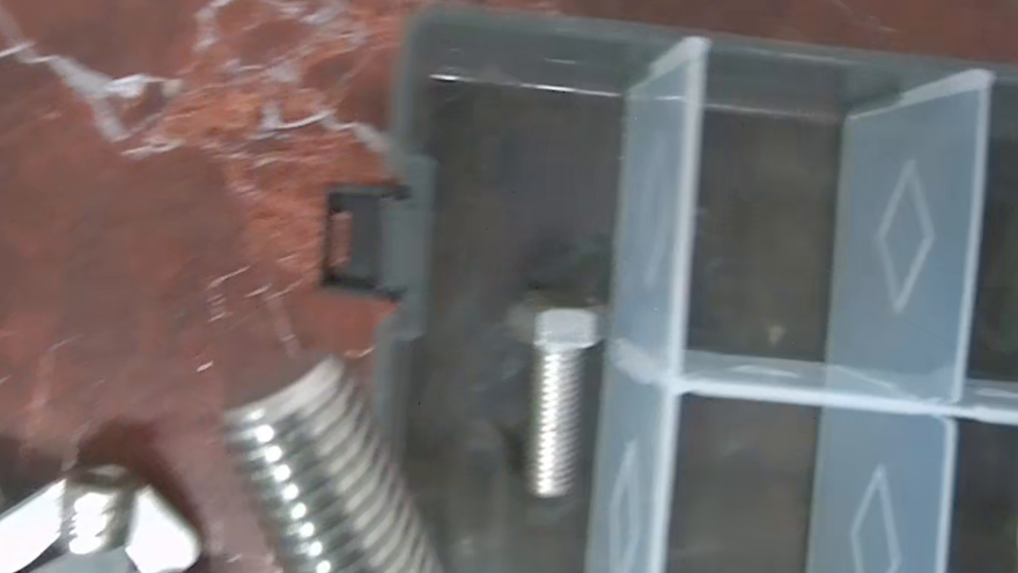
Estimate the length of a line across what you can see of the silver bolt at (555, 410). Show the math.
True size ≈ 5.1 cm
Edge pixels: (555, 301), (555, 498)
Apparent size = 498 - 301 = 197 px
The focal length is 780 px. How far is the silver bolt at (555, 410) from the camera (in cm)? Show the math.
Distance from the camera = focal length * true size / apparent size = 780 * 5.1 / 197 = 20.2 cm
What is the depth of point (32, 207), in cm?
22.6
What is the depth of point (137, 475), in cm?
22.5
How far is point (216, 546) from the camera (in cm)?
22.5
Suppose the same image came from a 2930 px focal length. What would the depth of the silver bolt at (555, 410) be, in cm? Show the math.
Distance from the camera = focal length * true size / apparent size = 2930 * 5.1 / 197 = 75.9 cm
